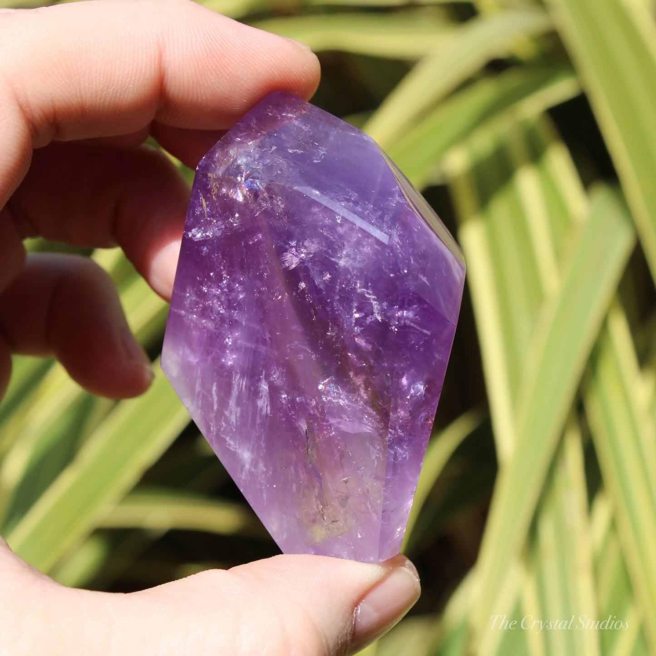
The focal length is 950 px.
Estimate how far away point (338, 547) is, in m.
0.163
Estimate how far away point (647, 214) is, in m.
0.206
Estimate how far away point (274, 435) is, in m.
0.163
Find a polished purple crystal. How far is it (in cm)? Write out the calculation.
Position in the image: (312, 326)
Endpoints: (283, 93), (338, 555)
Apparent size = sqrt((338 - 283)^2 + (555 - 93)^2) = 465 px
Actual size: about 7.8 cm
Depth = focal length * actual size / apparent size = 950 * 7.8 / 465 = 15.9 cm
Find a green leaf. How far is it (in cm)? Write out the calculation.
Position in the image: (551, 389)
Endpoints: (476, 635), (614, 195)
Apparent size = sqrt((614 - 476)^2 + (635 - 195)^2) = 461 px
Actual size: about 10.0 cm
Depth = focal length * actual size / apparent size = 950 * 10.0 / 461 = 20.6 cm
